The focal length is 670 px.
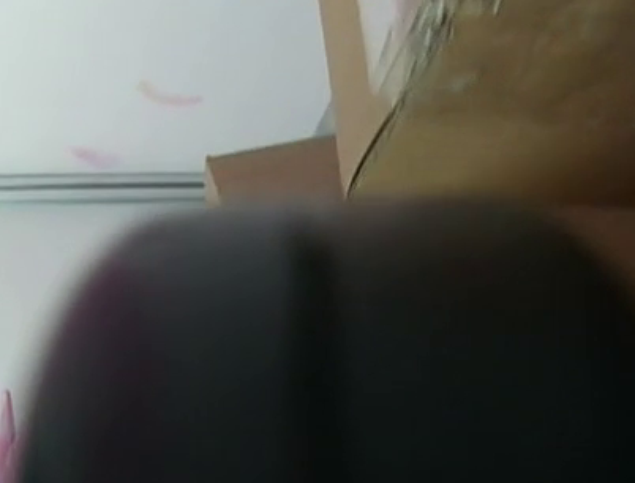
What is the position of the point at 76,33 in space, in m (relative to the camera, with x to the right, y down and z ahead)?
(-0.227, -0.193, 0.572)

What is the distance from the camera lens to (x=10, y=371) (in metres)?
0.74

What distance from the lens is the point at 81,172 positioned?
32.13 inches

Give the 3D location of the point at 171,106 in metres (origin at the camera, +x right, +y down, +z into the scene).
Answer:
(-0.160, -0.147, 0.707)

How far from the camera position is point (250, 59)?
2.111 feet

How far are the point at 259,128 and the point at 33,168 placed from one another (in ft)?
0.98

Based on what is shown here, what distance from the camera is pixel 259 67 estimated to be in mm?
657

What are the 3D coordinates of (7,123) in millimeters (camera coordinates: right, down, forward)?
(-356, -133, 691)

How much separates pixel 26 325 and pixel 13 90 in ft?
0.97

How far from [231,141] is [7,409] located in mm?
430

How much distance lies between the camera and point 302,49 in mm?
634

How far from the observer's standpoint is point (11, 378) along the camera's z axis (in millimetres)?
739

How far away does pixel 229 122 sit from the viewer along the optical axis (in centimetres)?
74.9

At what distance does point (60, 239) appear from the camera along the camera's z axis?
0.81 m

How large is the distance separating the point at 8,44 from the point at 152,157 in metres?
0.27

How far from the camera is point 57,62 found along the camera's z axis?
60.7cm
